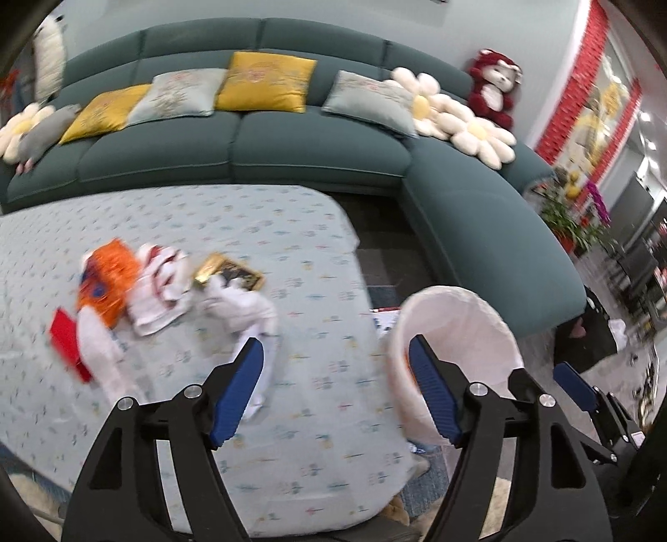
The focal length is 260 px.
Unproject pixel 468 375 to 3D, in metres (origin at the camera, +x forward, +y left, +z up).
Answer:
(0.422, -0.261, -0.204)

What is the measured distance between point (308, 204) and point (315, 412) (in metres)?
0.368

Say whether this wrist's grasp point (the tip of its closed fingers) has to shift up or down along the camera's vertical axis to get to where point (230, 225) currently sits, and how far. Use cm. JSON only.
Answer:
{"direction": "up", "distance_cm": 11.2}

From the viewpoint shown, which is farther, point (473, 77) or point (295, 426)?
point (473, 77)

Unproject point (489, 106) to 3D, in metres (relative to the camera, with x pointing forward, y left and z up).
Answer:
(1.246, -1.057, 1.122)

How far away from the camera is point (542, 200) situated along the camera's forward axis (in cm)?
140.2

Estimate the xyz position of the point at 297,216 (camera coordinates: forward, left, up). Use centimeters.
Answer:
(45.7, 6.7, 9.9)

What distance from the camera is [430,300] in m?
0.382

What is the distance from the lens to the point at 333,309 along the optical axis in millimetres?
348

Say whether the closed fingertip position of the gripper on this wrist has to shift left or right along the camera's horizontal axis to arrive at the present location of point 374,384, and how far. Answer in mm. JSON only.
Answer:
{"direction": "right", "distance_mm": 49}

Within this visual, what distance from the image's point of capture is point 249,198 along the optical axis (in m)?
0.466

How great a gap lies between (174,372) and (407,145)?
3.734ft

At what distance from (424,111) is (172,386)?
5.137 ft

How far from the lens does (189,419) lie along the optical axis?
0.208 ft

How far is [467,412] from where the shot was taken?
7.1 centimetres

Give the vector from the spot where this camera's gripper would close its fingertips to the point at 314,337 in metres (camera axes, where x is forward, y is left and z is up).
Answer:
(0.186, 0.026, -0.048)

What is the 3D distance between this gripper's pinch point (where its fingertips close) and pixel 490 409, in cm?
8.4

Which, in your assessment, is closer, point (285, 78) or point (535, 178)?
point (285, 78)

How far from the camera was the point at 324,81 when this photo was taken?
1037 millimetres

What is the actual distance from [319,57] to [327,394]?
4.819ft

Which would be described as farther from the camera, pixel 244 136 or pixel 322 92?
pixel 322 92

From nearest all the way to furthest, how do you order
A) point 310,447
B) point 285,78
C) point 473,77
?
point 310,447 < point 285,78 < point 473,77

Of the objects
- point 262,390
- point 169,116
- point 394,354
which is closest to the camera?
point 262,390

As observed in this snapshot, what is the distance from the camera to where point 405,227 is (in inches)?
48.96

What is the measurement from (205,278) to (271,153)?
0.631 meters

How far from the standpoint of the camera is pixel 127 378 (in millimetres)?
213

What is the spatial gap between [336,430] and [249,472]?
10.9 cm
